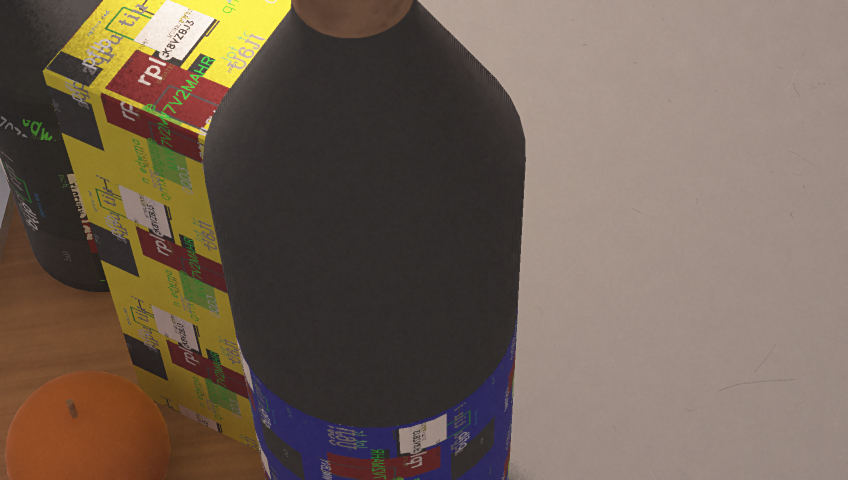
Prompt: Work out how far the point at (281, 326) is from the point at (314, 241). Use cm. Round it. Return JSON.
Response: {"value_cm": 4}

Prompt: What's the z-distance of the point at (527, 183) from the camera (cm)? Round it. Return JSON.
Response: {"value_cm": 75}

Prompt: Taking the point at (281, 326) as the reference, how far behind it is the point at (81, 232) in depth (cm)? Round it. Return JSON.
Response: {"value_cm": 20}

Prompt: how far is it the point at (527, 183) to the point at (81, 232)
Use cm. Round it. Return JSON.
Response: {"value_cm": 20}

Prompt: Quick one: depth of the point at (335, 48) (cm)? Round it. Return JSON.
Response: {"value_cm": 41}

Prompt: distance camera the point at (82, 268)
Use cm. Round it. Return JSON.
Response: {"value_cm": 70}

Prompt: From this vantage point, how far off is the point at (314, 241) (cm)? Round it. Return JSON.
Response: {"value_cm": 44}

